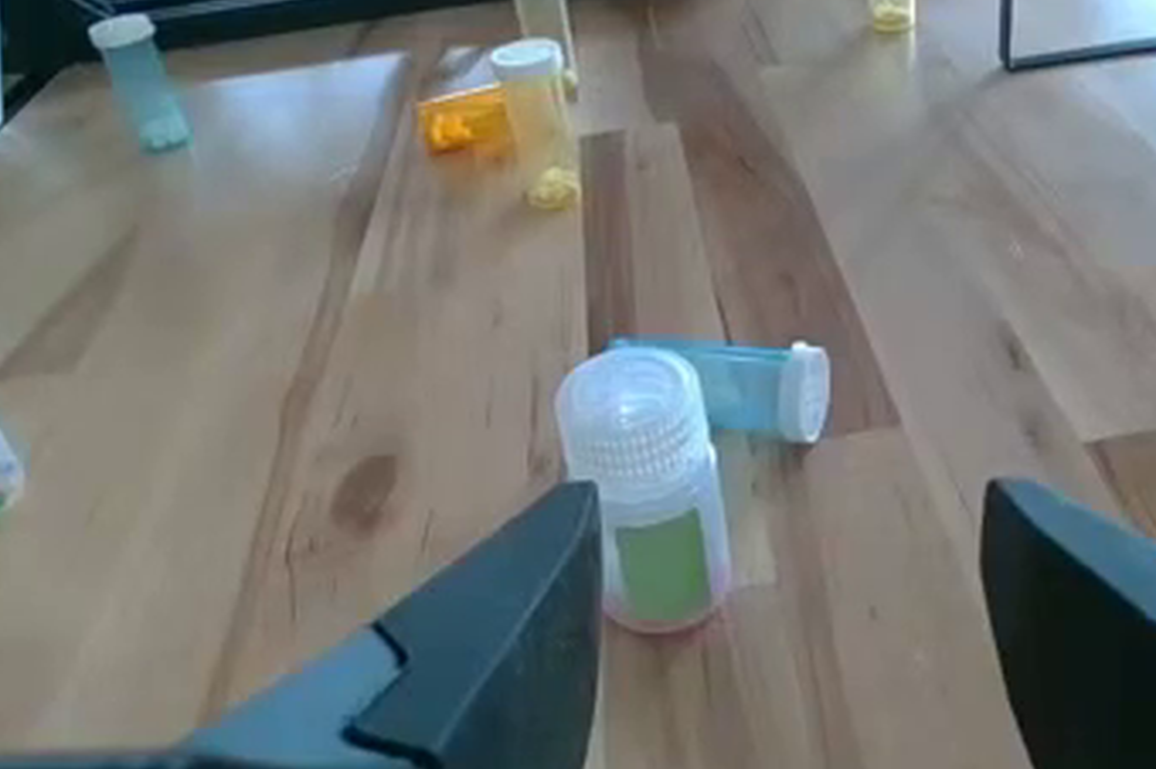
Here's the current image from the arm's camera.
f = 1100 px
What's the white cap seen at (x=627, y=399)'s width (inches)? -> 1.2 in
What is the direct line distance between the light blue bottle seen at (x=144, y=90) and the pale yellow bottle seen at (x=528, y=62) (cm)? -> 24.4 cm
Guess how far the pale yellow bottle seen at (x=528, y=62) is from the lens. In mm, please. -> 408 mm
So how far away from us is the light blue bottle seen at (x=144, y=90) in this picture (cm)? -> 53.4 cm
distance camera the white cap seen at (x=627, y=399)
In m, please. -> 0.232 m
